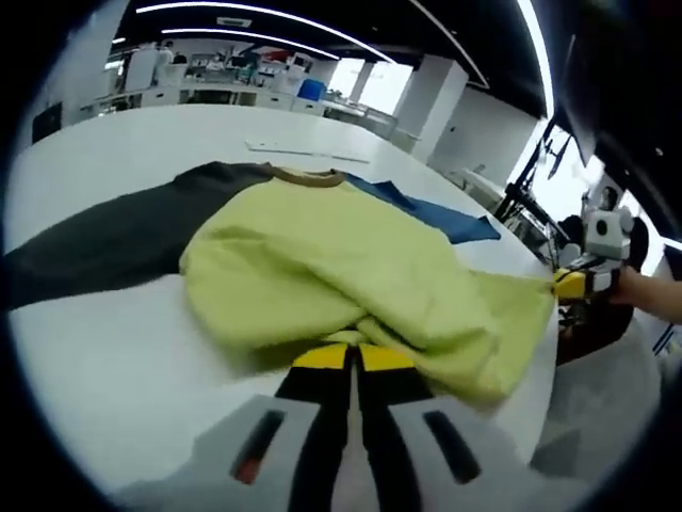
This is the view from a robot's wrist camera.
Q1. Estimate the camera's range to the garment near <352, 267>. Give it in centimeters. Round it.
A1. 16

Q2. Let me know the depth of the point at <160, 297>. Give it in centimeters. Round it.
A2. 11

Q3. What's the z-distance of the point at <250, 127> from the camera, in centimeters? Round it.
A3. 46

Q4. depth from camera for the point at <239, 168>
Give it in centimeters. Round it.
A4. 26

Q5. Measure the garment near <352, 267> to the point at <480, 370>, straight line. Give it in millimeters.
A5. 115

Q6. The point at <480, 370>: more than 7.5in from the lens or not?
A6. No.

